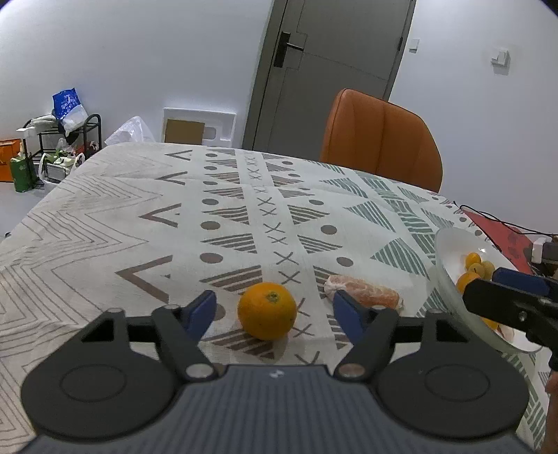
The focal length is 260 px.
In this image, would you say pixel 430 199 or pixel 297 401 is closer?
pixel 297 401

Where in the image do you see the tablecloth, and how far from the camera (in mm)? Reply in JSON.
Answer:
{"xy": [105, 217], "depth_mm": 221}

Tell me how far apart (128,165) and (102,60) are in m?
1.56

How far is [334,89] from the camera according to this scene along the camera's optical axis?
4.760 ft

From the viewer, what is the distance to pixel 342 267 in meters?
0.24

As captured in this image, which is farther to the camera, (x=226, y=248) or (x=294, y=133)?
(x=294, y=133)

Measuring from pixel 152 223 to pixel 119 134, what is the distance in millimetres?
1393

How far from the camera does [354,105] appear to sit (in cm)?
64.2

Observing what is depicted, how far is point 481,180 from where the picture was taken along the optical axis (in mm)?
831

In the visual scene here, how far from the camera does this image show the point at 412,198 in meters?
0.45

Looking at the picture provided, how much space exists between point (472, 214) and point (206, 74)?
1511 millimetres

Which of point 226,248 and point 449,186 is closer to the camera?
point 226,248

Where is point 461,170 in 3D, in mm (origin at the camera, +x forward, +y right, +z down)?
(946, 850, -285)

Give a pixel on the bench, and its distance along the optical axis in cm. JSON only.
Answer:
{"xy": [140, 217], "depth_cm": 23.4}

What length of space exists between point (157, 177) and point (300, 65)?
56.56 inches

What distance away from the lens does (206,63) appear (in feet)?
4.16

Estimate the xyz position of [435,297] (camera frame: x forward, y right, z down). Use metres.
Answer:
(0.232, 0.168, 0.068)

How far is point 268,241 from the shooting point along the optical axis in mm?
243

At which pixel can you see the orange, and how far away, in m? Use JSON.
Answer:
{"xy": [267, 311], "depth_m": 0.153}

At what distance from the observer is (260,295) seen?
0.519ft
